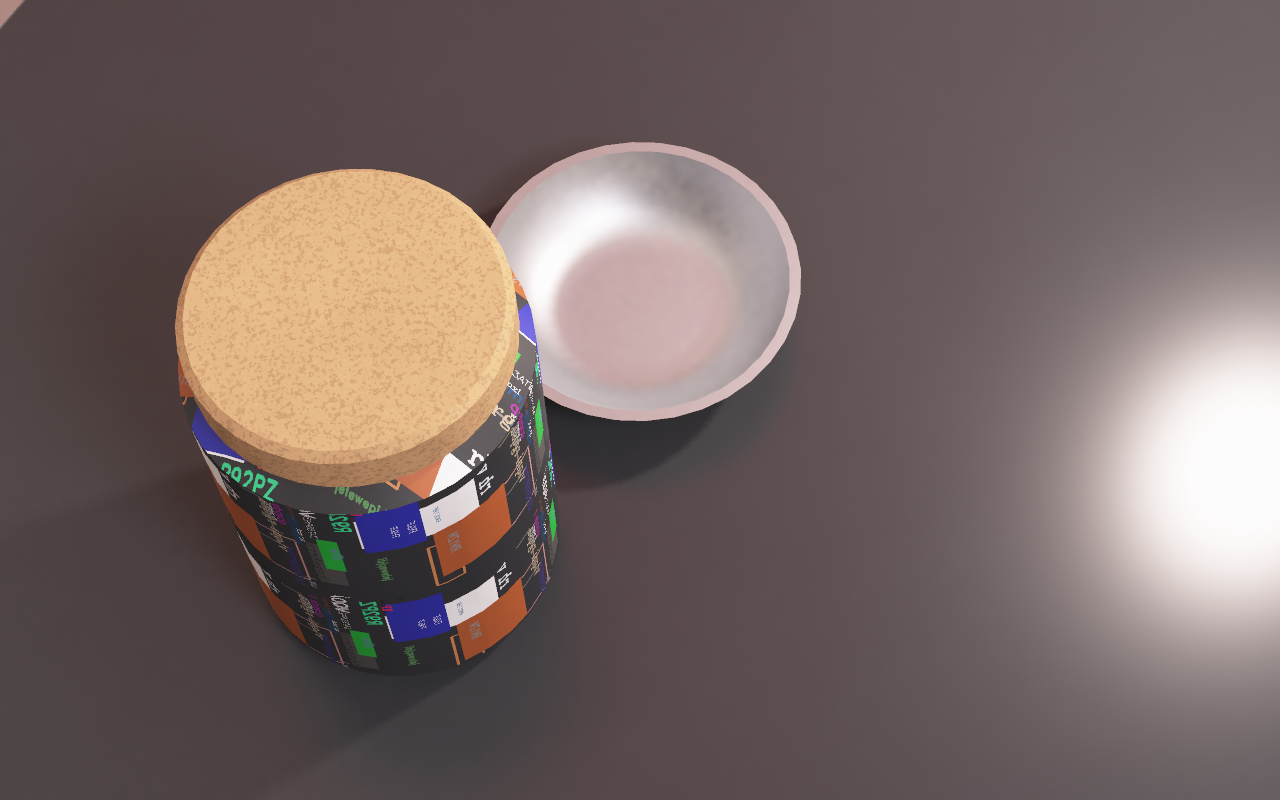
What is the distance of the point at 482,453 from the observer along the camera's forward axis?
18.69 inches

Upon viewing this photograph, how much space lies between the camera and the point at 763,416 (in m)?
0.593

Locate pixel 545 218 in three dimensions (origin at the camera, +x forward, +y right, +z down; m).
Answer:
(0.609, -0.026, -0.050)

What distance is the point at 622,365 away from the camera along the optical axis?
1.958 feet

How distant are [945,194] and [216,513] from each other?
0.220 metres

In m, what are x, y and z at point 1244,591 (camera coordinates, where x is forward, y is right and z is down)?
(0.566, 0.155, 0.049)

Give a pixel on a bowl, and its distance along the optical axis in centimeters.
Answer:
(650, 278), 60.9 centimeters

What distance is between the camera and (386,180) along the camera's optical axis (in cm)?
48.5

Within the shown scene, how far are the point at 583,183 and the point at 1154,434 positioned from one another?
16.9cm

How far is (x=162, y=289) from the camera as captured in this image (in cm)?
61.6

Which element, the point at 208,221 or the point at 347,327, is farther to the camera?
the point at 208,221

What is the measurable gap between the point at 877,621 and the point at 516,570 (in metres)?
0.097

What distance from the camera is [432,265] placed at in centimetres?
47.5

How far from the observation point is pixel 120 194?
2.071ft

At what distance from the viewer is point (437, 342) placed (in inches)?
18.34

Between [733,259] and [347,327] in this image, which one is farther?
[733,259]

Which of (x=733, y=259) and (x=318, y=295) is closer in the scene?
(x=318, y=295)

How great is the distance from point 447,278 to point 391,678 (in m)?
0.132
